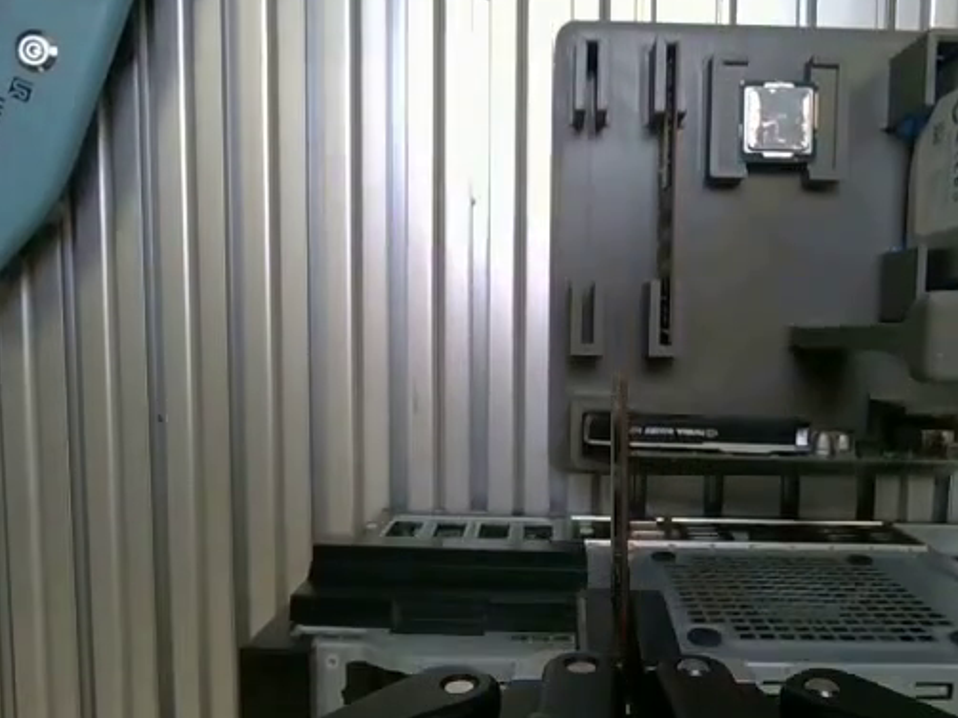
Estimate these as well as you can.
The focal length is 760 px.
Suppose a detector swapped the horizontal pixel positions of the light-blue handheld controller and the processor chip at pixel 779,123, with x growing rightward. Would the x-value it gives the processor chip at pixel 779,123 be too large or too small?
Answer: Too small
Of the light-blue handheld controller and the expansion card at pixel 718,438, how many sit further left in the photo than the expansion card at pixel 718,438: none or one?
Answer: One
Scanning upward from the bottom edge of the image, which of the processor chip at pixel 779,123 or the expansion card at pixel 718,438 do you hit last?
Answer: The processor chip
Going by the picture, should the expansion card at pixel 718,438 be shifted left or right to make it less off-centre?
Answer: Left
